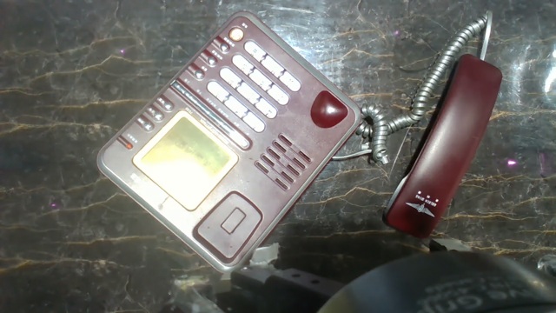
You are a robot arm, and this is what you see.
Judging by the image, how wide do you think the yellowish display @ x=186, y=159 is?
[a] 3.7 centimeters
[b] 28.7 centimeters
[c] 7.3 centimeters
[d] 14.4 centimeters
[c] 7.3 centimeters
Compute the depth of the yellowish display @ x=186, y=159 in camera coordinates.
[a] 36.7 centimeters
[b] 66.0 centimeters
[a] 36.7 centimeters
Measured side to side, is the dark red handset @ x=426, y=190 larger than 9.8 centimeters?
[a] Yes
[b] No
[b] No
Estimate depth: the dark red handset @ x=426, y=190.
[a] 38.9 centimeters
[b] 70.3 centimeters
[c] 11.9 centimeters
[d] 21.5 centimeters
[a] 38.9 centimeters
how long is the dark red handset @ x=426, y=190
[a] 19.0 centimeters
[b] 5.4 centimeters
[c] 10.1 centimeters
[a] 19.0 centimeters
